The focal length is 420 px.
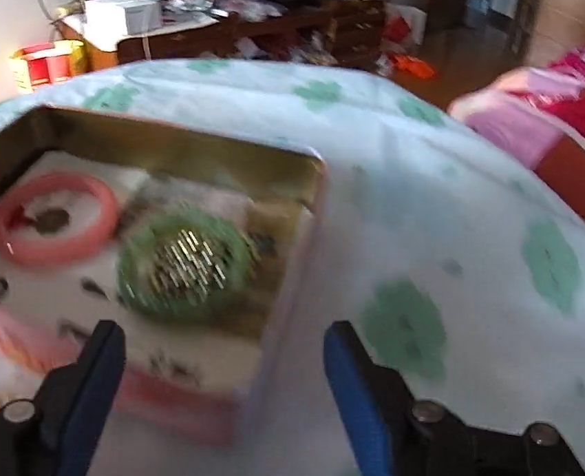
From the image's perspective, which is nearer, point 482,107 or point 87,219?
point 87,219

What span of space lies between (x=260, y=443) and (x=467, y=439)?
0.10 metres

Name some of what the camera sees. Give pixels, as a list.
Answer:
- open gold-lined tin box (302, 193)
- pink bangle (56, 227)
- green bangle (188, 268)

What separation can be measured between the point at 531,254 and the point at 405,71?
2.20m

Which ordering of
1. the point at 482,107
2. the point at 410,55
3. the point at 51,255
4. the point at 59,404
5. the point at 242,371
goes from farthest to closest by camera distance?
the point at 410,55 → the point at 482,107 → the point at 51,255 → the point at 242,371 → the point at 59,404

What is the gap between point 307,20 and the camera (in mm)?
1517

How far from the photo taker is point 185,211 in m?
0.21

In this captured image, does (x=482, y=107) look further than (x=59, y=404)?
Yes

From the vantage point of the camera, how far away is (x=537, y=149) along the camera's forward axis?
450 millimetres

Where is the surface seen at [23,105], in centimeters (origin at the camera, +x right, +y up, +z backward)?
(-23.4, 11.7, -30.4)

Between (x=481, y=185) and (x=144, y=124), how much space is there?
9.23 inches

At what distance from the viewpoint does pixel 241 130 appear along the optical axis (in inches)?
12.27

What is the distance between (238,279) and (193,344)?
3.6 cm

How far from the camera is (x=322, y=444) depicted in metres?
0.15

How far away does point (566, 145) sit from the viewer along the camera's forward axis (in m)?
0.45

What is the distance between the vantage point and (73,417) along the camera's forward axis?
6.9 cm

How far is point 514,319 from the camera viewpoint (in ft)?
0.68

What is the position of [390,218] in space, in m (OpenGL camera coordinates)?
(0.062, 0.012, -0.259)
